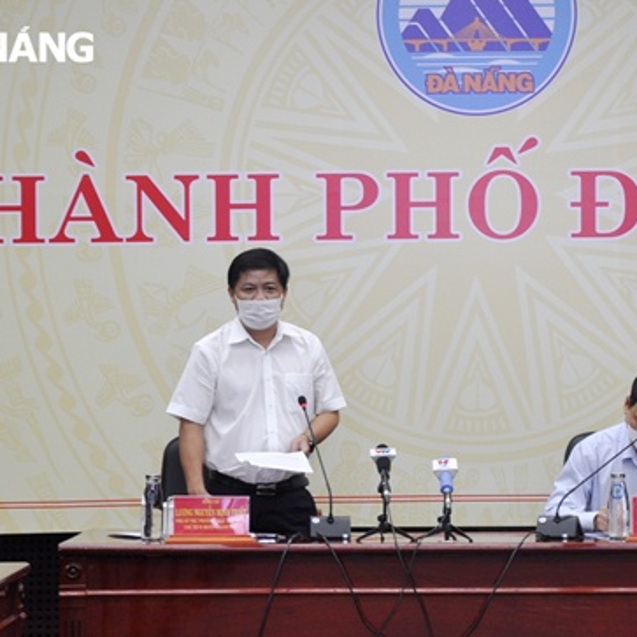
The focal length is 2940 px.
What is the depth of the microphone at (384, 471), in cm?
756.6
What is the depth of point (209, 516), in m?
7.229
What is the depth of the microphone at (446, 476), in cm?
758.5
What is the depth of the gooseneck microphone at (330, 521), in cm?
734.1
